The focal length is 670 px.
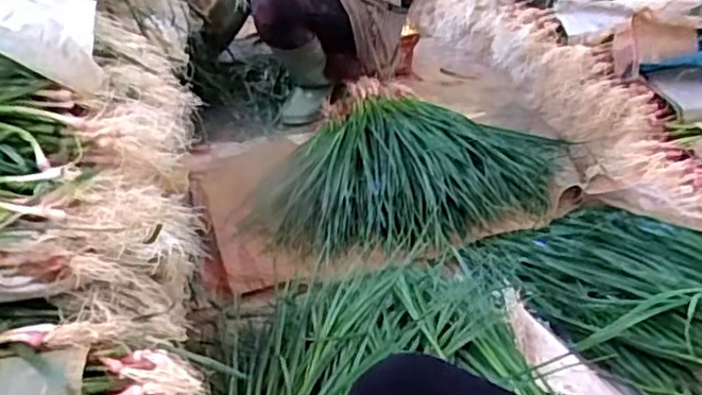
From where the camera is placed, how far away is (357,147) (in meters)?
1.497

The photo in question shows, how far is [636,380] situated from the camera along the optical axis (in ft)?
3.132

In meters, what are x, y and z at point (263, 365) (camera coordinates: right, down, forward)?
(-0.121, 0.234, 0.941)

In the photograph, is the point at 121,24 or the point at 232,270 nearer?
the point at 121,24

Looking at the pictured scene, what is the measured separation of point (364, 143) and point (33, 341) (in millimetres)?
943

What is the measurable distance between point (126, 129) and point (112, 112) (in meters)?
0.040

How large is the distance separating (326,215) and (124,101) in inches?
24.19

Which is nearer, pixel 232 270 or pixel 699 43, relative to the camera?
pixel 232 270

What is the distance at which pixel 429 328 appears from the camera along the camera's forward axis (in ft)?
2.973

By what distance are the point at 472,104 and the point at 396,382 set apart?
1.325 metres

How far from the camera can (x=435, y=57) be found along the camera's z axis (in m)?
2.132

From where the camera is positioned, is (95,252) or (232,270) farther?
(232,270)

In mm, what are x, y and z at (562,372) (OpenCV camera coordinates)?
(285, 235, 896)

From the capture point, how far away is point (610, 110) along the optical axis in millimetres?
1433

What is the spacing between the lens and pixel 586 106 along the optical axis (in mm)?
1508

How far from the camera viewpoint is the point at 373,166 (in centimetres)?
143.5

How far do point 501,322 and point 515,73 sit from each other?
1015mm

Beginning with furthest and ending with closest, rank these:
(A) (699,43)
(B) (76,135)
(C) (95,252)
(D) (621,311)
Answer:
(A) (699,43)
(D) (621,311)
(B) (76,135)
(C) (95,252)

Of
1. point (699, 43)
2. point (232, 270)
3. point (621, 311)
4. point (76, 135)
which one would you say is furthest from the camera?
point (699, 43)

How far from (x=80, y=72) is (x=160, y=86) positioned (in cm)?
13.5

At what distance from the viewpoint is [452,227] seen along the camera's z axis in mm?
1315

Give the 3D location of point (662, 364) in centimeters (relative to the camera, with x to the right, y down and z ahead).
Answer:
(45.2, 24.3, 96.0)

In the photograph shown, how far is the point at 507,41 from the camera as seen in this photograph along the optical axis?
6.160 feet
